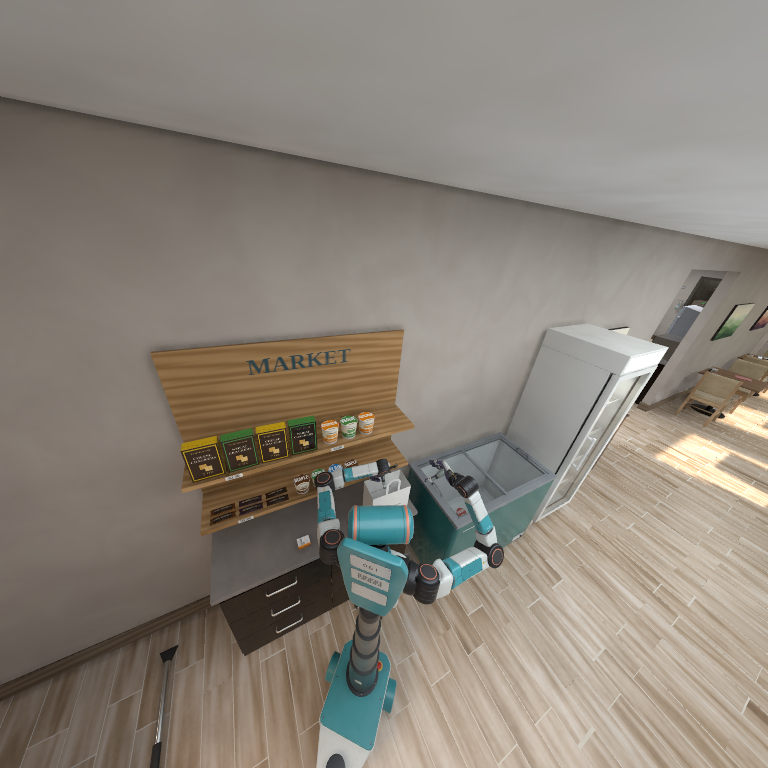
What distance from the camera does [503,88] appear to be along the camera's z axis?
17.68 inches

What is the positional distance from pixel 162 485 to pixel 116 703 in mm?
1441

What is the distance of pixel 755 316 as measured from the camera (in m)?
5.475

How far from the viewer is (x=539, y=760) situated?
1.541m

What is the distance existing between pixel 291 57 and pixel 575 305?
8.723 feet

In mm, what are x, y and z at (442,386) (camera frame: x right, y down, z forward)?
(446, 19, 2052)

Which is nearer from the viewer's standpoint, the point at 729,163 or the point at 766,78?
the point at 766,78

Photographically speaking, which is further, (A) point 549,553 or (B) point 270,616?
(A) point 549,553

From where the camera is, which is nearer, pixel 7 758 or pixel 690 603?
pixel 7 758

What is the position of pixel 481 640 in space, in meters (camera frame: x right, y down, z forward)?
(0.717, 1.887, 1.981)

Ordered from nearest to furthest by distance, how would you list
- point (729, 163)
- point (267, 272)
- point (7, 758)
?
1. point (729, 163)
2. point (267, 272)
3. point (7, 758)

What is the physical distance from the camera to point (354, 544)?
0.866 metres

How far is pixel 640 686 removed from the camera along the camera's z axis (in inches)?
72.37

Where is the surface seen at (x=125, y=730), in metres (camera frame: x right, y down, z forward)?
(-1.454, 1.949, 1.515)

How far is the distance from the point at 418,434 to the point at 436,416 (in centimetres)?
20.8

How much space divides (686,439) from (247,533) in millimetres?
6396

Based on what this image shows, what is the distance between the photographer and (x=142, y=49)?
43.4 cm

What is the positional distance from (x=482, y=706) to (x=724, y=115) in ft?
9.158

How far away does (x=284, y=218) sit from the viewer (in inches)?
43.36

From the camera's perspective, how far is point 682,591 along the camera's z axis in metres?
2.385

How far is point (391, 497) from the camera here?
5.453ft

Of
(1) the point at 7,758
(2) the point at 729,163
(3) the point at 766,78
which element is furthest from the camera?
(1) the point at 7,758

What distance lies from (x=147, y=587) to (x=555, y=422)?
125.71 inches
